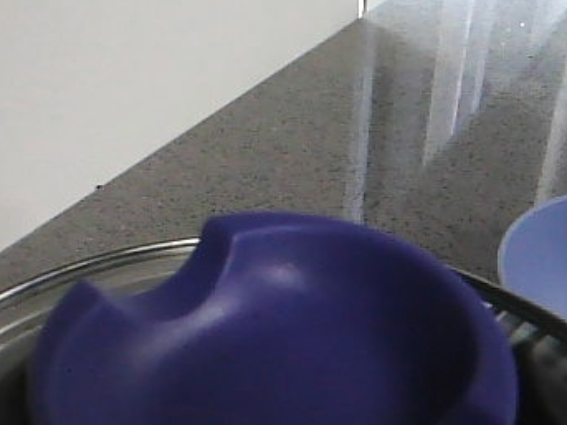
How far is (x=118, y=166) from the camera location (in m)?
0.49

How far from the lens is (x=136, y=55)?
0.47 meters

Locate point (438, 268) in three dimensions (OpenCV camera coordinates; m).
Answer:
(0.021, 0.007, 0.109)

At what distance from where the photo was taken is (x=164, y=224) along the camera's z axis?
1.490 ft

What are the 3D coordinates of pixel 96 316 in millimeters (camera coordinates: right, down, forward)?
(-23, 13, 101)

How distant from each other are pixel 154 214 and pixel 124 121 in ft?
0.20

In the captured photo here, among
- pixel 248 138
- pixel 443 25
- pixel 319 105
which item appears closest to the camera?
pixel 248 138

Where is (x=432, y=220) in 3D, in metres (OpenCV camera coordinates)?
(0.086, 0.005, 0.469)

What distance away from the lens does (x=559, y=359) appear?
0.563ft

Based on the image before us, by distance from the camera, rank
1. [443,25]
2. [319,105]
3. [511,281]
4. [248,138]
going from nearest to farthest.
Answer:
1. [511,281]
2. [248,138]
3. [319,105]
4. [443,25]

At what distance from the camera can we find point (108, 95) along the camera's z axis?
462mm

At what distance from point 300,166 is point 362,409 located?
0.42 m

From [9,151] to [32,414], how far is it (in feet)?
1.14

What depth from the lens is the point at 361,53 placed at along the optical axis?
2.174ft

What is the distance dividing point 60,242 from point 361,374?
359 millimetres

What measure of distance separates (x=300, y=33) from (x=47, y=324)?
562 mm

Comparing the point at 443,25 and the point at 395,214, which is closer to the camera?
the point at 395,214

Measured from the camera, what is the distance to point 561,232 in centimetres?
37.5

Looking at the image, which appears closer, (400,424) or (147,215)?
(400,424)

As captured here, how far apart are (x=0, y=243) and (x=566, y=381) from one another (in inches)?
13.02

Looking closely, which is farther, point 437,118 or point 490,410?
point 437,118

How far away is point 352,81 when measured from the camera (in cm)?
61.8

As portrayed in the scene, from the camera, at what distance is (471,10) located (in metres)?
0.75
